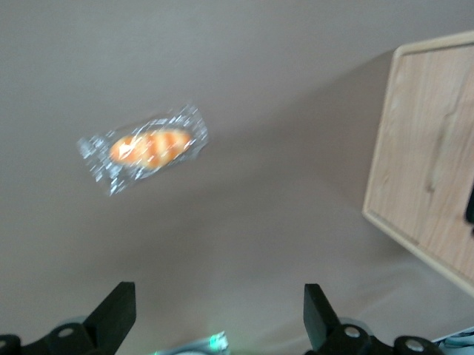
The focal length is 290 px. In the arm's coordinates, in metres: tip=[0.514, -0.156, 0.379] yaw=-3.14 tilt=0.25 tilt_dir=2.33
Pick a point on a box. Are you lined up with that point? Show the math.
Box: at (430, 163)
Where the gripper would land: (193, 142)
Gap right in the picture: about 0.365 m
Gap up in the picture: about -0.025 m
Picture right, in the arm's axes = (cos(yaw), sin(yaw)) = (cos(-3.14), sin(-3.14)) = (-1.000, -0.002)
Picture up, in the arm's axes = (-sin(yaw), cos(yaw)) = (0.002, -1.000)
Move = gap right * picture right + gap up * picture up = 0.365 * (-1.000, -0.002) + (-0.025) * (0.002, -1.000) = (-0.365, 0.024) m
New position = tip + move = (0.514, -0.156) + (-0.365, 0.024) = (0.149, -0.132) m
Distance to move = sqrt((-0.365)^2 + 0.024^2) = 0.366 m
Lined up (within 0.02 m)? 0.366 >= 0.02, so no
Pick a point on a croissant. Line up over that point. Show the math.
Croissant: at (144, 149)
Where the gripper would land: (193, 142)
Gap right in the picture: about -0.080 m
Gap up in the picture: about -0.004 m
Picture right, in the arm's axes = (cos(yaw), sin(yaw)) = (cos(-3.14), sin(-3.14)) = (-1.000, -0.002)
Picture up, in the arm's axes = (-sin(yaw), cos(yaw)) = (0.002, -1.000)
Move = gap right * picture right + gap up * picture up = -0.080 * (-1.000, -0.002) + (-0.004) * (0.002, -1.000) = (0.080, 0.004) m
New position = tip + move = (0.514, -0.156) + (0.080, 0.004) = (0.594, -0.152) m
Distance to move = sqrt(0.080^2 + 0.004^2) = 0.080 m
Lined up to begin with (within 0.02 m)? 0.080 >= 0.02, so no
